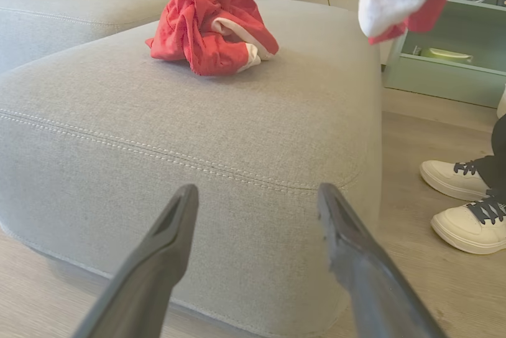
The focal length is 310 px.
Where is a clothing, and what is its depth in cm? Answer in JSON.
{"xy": [211, 32], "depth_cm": 37.9}
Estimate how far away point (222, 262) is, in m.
0.33
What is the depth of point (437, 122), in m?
1.23
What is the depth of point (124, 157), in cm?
31.8
